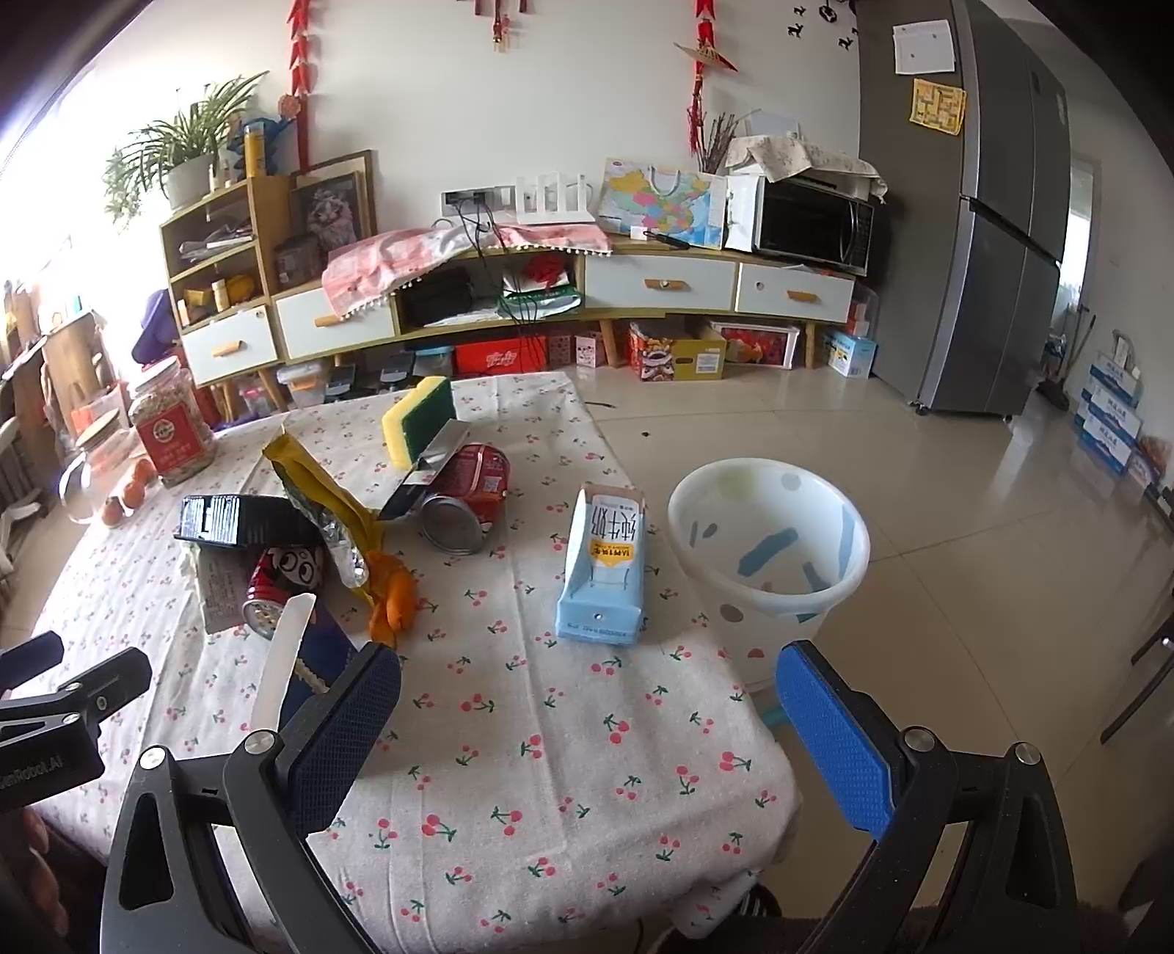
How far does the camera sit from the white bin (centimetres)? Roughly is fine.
49
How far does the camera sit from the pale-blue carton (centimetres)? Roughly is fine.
27
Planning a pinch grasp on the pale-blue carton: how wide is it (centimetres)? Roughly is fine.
5
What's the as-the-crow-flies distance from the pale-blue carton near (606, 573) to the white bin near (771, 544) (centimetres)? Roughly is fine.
30
